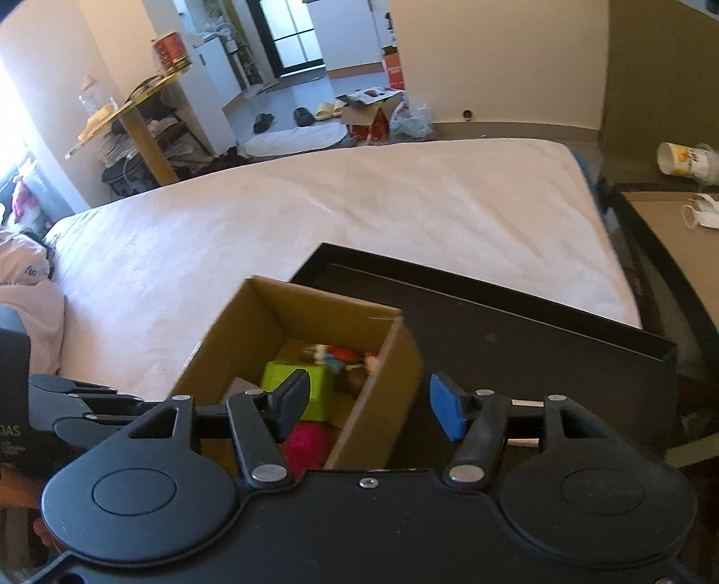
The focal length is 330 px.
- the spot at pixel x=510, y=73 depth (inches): 42.8
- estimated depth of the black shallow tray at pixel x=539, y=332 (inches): 11.6
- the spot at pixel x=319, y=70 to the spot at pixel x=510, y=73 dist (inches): 85.6
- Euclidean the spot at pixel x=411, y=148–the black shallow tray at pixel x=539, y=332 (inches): 15.4
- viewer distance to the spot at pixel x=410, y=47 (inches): 43.1
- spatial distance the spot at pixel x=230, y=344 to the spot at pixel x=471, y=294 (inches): 9.4
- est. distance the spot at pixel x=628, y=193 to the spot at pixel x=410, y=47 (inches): 45.5
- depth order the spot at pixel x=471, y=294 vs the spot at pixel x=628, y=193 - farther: spot at pixel x=628, y=193
